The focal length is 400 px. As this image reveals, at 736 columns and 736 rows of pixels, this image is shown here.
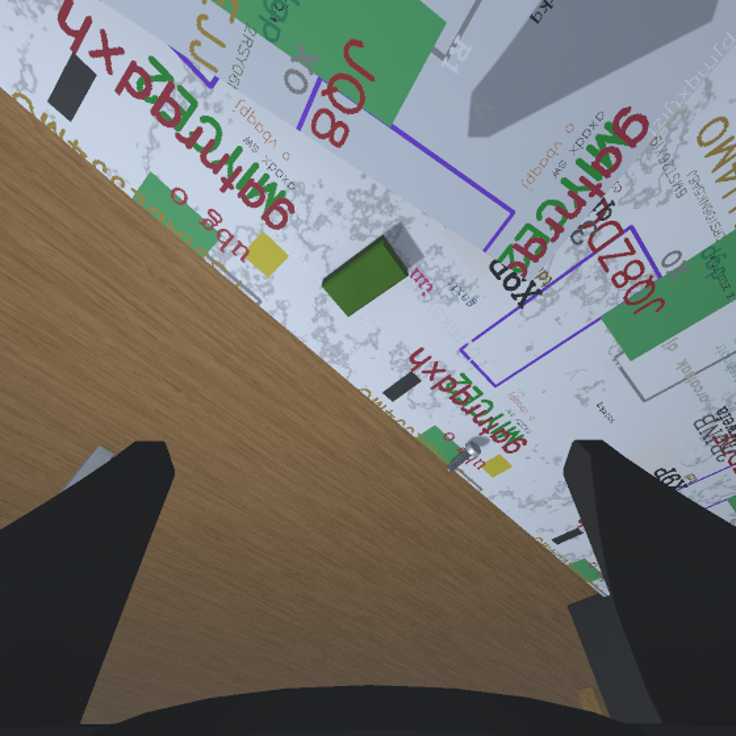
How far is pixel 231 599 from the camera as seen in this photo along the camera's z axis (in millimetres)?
1778

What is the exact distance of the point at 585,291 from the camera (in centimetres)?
22.6

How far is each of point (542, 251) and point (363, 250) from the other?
0.285 feet

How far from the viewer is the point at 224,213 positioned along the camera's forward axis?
20.5cm

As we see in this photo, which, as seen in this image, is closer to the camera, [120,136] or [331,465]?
[120,136]

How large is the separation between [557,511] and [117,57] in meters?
0.40

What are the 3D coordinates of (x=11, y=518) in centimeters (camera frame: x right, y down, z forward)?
(-130.3, 54.9, 147.0)

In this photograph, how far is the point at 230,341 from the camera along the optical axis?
1051 mm

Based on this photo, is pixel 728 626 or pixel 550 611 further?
pixel 550 611

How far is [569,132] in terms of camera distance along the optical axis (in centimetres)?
16.2

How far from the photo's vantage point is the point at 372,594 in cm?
174.4

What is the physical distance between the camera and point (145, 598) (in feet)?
5.83

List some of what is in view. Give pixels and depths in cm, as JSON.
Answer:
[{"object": "bolt", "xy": [464, 456], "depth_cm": 28.7}, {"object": "block", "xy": [366, 276], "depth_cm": 20.9}]

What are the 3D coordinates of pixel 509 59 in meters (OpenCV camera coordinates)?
(0.052, -0.114, 0.149)

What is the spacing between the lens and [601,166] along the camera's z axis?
0.17 meters

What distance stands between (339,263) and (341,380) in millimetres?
906

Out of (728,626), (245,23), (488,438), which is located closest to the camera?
(728,626)

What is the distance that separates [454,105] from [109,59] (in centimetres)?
14.6
